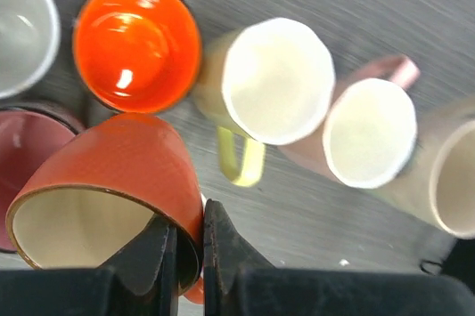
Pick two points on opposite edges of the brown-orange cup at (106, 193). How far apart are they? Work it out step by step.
Physical size ≈ 5.3 cm
Edges: (29, 180), (203, 211)
Size in pixels = √((203 - 29)² + (211 - 180)²) = 177 px
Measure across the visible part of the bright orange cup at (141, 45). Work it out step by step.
Physical size ≈ 8.2 cm
Edges: (73, 45), (200, 45)
Size in pixels = 200 - 73 = 127 px
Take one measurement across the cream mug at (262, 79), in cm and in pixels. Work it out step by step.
Physical size ≈ 8.2 cm
Edges: (242, 28), (288, 142)
Size in pixels = √((288 - 242)² + (142 - 28)²) = 123 px
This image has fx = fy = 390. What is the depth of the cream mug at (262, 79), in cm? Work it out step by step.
Distance from the camera = focal length × physical size / size in pixels = 390 × 8.2 / 123 = 26.0 cm
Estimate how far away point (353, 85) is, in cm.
27.3
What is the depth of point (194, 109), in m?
0.358
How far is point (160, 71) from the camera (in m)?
0.331
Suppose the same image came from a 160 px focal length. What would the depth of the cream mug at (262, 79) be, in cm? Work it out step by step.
Distance from the camera = focal length × physical size / size in pixels = 160 × 8.2 / 123 = 10.7 cm
